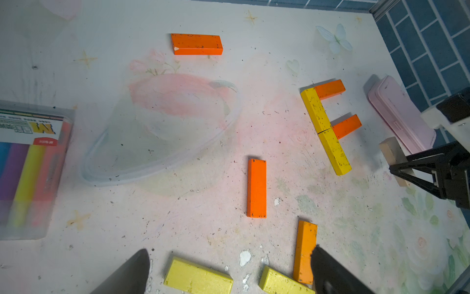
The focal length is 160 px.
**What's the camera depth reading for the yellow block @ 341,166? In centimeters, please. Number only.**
33

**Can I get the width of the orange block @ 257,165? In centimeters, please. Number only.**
3

